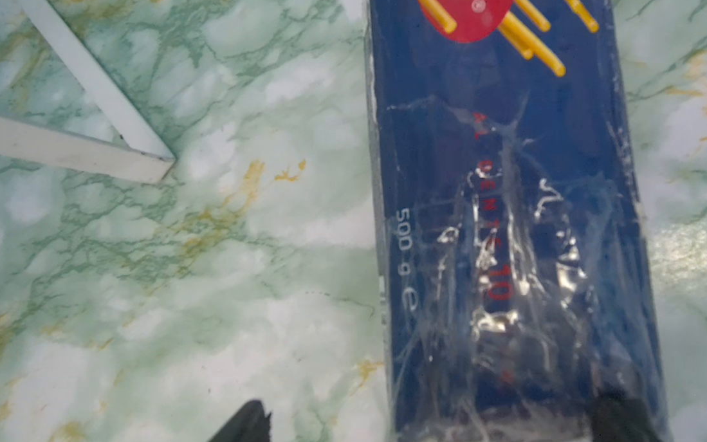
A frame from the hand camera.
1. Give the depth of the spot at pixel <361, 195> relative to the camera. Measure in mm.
~155 mm
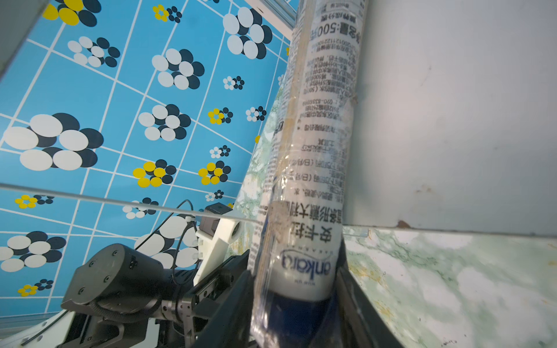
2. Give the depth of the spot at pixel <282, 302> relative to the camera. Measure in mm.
~81 mm
